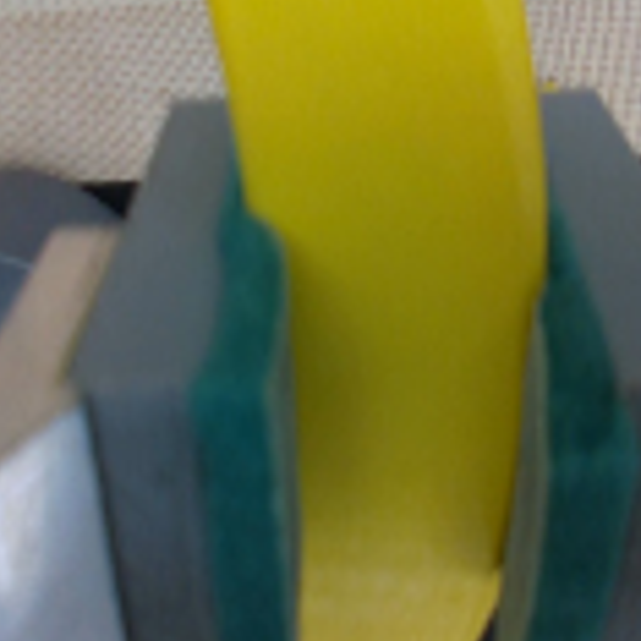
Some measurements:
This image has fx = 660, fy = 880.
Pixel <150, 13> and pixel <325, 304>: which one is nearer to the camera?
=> pixel <325, 304>
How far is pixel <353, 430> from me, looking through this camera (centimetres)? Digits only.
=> 6.3
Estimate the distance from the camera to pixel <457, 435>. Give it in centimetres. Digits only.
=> 6.3
